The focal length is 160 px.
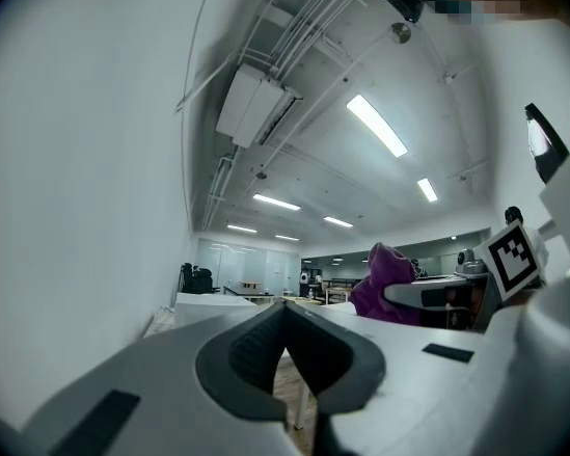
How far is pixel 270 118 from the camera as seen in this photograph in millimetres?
1658

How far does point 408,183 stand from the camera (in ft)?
10.657

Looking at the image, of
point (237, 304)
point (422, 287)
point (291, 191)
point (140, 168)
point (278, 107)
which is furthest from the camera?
point (291, 191)

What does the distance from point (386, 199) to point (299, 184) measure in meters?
2.633

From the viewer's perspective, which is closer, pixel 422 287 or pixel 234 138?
pixel 422 287

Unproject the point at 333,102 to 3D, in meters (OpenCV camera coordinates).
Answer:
(0.707, -1.798, 1.836)

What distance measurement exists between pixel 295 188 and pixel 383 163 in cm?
234.6

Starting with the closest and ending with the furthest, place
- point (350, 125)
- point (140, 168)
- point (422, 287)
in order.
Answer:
1. point (422, 287)
2. point (140, 168)
3. point (350, 125)

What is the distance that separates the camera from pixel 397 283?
6.57 inches

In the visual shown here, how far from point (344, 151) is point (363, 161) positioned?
53.1cm

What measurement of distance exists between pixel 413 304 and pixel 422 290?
0.064ft

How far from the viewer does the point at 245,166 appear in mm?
3586

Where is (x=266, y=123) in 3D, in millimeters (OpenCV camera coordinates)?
(-226, -1304, 1720)

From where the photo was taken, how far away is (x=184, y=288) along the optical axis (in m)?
3.443

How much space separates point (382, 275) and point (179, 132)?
1396 mm

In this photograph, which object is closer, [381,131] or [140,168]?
[140,168]

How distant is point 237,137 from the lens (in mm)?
1855

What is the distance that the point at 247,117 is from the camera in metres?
1.579

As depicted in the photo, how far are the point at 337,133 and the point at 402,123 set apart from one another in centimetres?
108.7

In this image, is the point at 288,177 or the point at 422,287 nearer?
the point at 422,287

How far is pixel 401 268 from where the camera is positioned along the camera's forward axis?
0.166 metres

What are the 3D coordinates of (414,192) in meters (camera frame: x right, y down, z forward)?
(3.548, -0.959, 3.535)

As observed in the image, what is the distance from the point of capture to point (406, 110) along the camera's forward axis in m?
1.657
